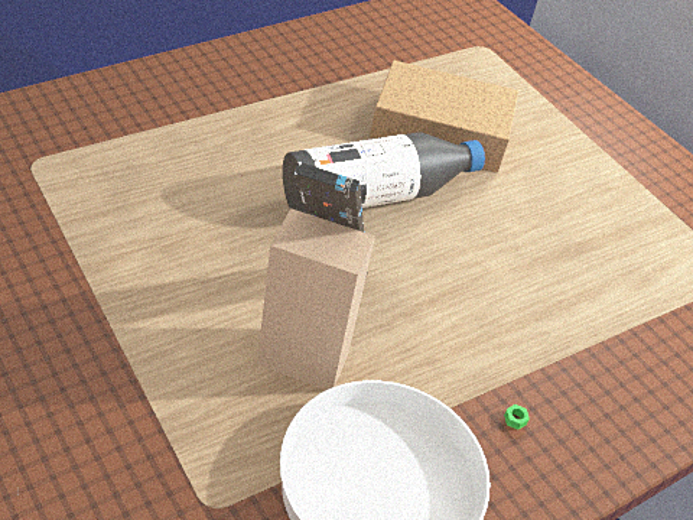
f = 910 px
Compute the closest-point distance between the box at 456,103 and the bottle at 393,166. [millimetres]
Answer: 8
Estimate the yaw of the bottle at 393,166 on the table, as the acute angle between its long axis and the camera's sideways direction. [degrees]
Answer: 21
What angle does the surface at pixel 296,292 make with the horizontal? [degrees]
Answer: 90
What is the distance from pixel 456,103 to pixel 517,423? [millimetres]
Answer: 357
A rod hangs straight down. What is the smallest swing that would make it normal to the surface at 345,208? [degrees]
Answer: 59
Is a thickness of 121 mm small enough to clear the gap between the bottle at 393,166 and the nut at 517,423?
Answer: yes
